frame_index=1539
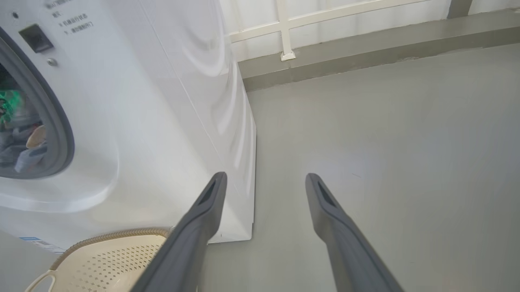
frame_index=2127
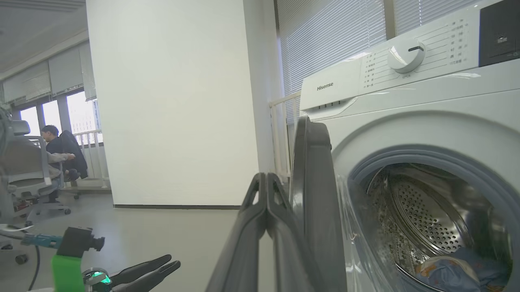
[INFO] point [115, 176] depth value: 204.9 cm
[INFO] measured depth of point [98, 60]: 194.5 cm
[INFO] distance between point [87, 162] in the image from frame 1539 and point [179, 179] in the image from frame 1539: 13.9 cm
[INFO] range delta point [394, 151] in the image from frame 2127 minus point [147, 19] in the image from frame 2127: -139.5 cm
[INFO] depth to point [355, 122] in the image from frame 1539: 65.1 cm
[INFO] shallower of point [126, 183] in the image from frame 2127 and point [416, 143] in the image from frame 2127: point [416, 143] in the image from frame 2127
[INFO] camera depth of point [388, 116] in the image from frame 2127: 36.9 cm
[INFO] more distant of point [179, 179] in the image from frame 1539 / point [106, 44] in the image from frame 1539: point [179, 179] in the image from frame 1539
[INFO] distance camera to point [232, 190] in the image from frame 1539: 34.2 cm
